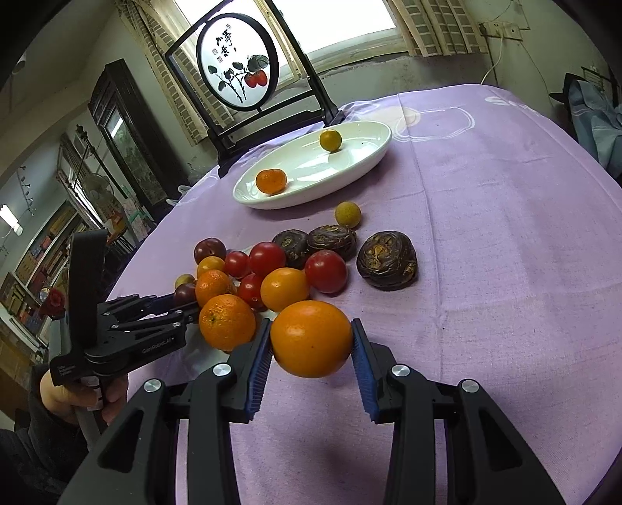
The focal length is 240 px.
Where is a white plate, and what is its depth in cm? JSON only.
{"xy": [316, 172], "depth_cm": 33.9}
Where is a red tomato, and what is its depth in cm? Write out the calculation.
Position in the image: (325, 267)
Opposite edges: (320, 250), (332, 292)
Size in the image = sqrt((332 - 320)^2 + (292 - 250)^2) = 44 px
Physical size ≈ 3.2 cm
Distance = focal length * physical size / size in the image = 240 * 3.2 / 44 = 17.5 cm
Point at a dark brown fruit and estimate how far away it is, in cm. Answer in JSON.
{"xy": [387, 256], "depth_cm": 15.5}
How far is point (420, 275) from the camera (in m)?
0.16
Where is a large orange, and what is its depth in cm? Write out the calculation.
Position in the image: (311, 337)
Opposite edges: (272, 346), (352, 331)
Size in the image = sqrt((352 - 272)^2 + (346 - 331)^2) = 81 px
Physical size ≈ 3.6 cm
Distance = focal length * physical size / size in the image = 240 * 3.6 / 81 = 10.7 cm
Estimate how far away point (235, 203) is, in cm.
40.4
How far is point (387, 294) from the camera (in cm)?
16.1
